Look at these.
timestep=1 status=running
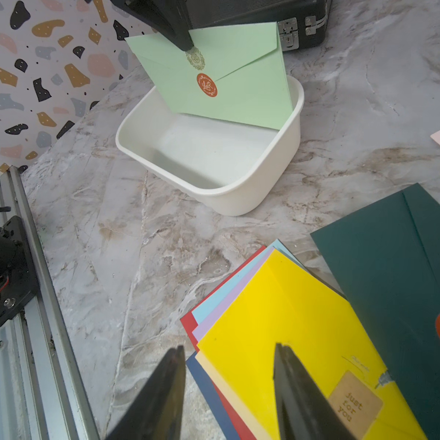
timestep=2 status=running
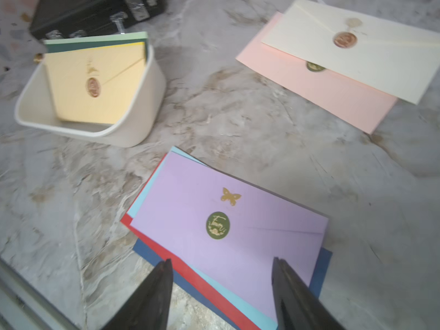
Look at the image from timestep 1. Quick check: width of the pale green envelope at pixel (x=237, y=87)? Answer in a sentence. My estimate is 9.9 centimeters.
